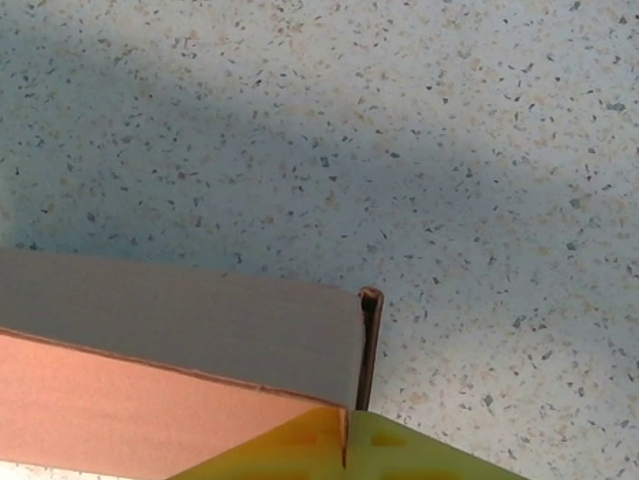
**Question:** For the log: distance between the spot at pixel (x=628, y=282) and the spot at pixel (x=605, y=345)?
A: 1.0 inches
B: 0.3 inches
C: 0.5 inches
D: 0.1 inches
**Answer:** A

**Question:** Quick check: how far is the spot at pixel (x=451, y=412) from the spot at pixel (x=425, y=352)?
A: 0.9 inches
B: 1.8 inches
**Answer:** A

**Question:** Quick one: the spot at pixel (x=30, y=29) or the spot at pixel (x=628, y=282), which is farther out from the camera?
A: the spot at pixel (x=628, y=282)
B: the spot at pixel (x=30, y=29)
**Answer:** B

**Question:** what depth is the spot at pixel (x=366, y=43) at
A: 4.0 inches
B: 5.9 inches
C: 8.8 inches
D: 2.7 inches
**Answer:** C

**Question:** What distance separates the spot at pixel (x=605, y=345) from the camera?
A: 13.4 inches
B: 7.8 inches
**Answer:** B

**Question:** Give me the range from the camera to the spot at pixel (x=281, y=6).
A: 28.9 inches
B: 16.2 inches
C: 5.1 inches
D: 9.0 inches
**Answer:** D

